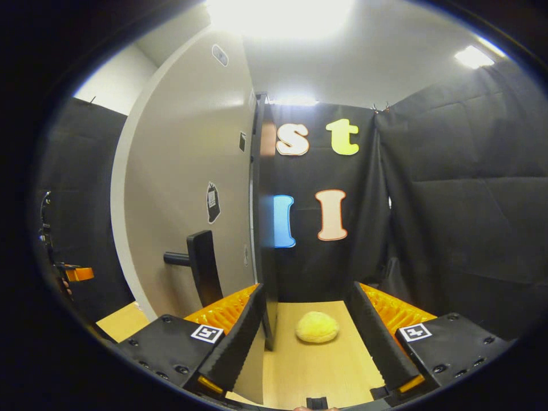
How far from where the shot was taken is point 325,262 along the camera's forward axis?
37.27 inches

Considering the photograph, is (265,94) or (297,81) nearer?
(265,94)

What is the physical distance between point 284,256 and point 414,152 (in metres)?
0.873

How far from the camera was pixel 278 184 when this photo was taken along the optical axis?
945 millimetres

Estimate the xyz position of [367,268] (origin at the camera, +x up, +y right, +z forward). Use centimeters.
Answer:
(-41.1, 52.1, 89.0)

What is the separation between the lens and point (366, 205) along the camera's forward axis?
0.939 m

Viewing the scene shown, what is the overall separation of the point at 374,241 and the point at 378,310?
95.0cm

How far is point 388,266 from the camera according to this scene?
820 millimetres

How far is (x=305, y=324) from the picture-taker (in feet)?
1.794

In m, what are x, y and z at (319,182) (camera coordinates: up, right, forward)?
(0.139, 0.241, 0.954)

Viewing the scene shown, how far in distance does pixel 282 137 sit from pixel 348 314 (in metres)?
1.109

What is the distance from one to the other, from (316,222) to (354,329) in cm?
64.2

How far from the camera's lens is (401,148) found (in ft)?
2.315

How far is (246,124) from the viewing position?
1.259 ft

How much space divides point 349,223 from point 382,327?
96.5 centimetres

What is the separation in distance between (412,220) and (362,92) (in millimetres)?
1163

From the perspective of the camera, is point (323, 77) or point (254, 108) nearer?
point (254, 108)

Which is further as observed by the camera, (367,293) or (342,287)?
(342,287)

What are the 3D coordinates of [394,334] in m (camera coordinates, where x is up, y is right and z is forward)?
(-0.076, 0.056, 0.055)

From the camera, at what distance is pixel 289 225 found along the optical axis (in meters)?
0.938

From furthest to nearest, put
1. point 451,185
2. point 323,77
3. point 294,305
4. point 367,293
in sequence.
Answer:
1. point 323,77
2. point 294,305
3. point 451,185
4. point 367,293

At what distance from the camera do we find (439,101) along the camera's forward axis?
40.6cm

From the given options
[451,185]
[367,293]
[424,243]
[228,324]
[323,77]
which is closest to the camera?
[228,324]
